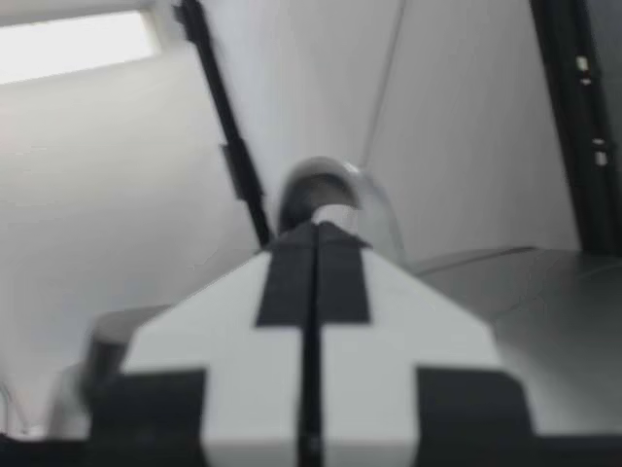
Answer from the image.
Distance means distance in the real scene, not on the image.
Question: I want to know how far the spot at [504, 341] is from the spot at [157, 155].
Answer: The Euclidean distance from the spot at [504, 341] to the spot at [157, 155] measures 67.5 centimetres.

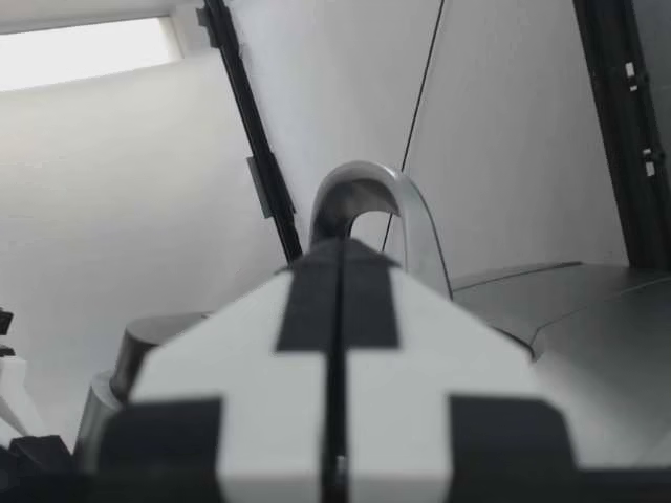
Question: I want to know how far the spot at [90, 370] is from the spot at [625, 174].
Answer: The Euclidean distance from the spot at [90, 370] to the spot at [625, 174] measures 73.2 centimetres.

